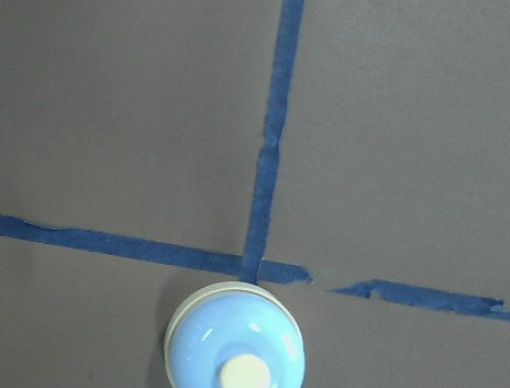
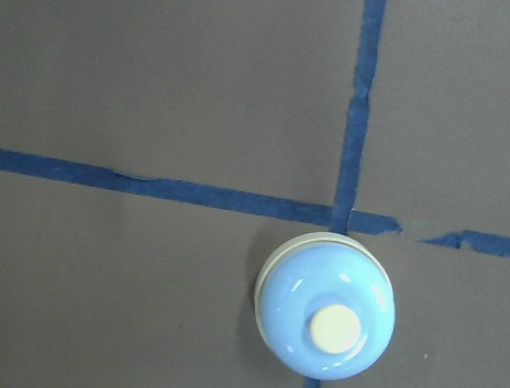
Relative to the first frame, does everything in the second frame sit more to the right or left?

Right.

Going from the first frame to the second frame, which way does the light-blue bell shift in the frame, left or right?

Right.

